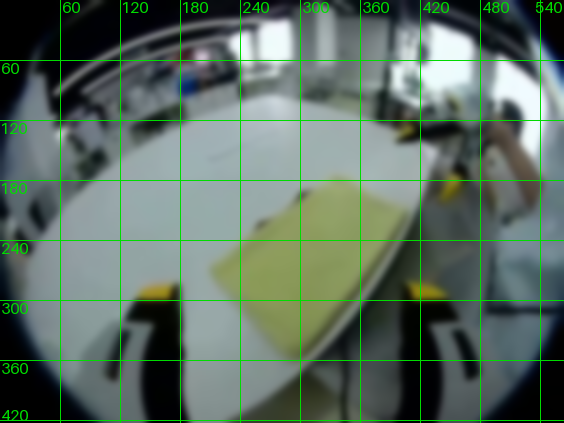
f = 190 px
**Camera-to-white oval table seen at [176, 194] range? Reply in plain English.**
Somewhere near 45.1cm.

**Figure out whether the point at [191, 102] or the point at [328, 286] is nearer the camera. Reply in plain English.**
The point at [328, 286] is the nearer one.

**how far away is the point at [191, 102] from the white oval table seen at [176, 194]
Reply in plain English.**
About 210.6cm apart.

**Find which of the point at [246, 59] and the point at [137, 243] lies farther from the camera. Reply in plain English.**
That's the point at [246, 59].

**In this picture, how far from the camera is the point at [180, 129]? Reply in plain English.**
Depth: 85.7cm.

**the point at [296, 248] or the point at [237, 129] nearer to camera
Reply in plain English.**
That would be the point at [296, 248].

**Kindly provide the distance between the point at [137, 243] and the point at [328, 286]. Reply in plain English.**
It comes to 43.0cm.

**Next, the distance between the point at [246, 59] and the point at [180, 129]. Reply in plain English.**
Somewhere around 544.6cm.

